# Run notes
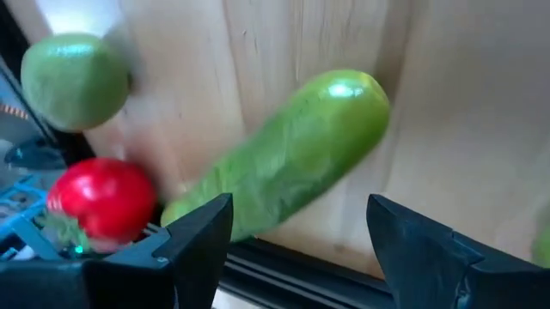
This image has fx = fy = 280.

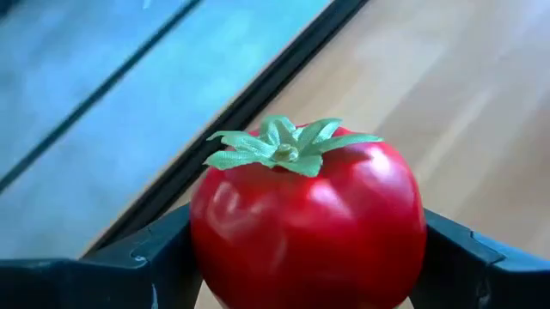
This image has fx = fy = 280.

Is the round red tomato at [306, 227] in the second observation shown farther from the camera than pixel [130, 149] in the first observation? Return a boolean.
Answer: false
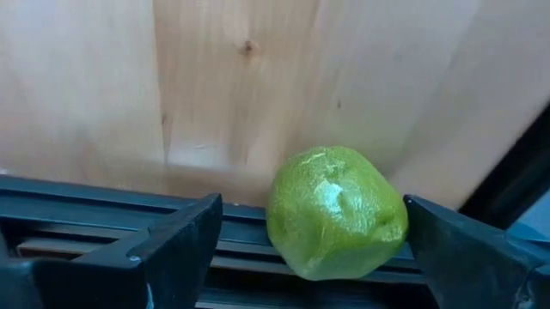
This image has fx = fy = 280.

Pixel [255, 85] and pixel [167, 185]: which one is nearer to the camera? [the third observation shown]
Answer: pixel [255, 85]
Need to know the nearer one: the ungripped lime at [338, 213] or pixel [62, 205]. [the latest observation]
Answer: ungripped lime at [338, 213]
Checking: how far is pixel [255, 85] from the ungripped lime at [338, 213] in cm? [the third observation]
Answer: 5.5
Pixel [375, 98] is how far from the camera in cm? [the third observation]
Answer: 11.0
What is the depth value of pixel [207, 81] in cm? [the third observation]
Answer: 10.4
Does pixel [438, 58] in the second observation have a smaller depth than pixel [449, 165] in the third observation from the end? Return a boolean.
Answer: false
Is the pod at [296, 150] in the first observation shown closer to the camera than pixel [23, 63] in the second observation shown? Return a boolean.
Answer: true
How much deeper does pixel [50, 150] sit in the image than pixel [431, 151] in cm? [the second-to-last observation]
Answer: 117.2
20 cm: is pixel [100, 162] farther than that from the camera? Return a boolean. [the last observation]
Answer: false
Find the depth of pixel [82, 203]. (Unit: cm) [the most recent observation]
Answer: 12.0
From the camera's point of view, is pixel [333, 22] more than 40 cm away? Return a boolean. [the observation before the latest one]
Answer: false
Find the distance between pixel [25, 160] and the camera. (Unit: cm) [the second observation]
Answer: 143.7
